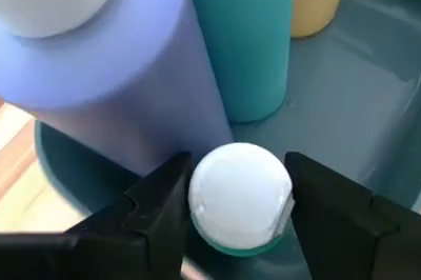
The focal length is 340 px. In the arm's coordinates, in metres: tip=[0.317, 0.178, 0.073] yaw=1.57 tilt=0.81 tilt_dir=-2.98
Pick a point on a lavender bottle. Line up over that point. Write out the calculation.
Lavender bottle: pixel (96, 65)
Going straight down, the gripper lands at: (240, 169)
Gap right in the picture ≈ -0.022 m
Gap up in the picture ≈ 0.004 m
Picture right, in the arm's axes = (cos(yaw), sin(yaw)) = (cos(1.57), sin(1.57)) = (0.001, 1.000)
Picture up, in the arm's axes = (-sin(yaw), cos(yaw)) = (-1.000, 0.001)
Move = gap right × picture right + gap up × picture up = -0.022 × (0.001, 1.000) + 0.004 × (-1.000, 0.001) = (-0.004, -0.022) m
Goal = tip + move = (0.317, 0.178) + (-0.004, -0.022) = (0.313, 0.156) m
Length of the move = √((-0.004)² + (-0.022)²) = 0.022 m
Lined up before moving (within 0.02 m)? 0.022 ≥ 0.02, so no
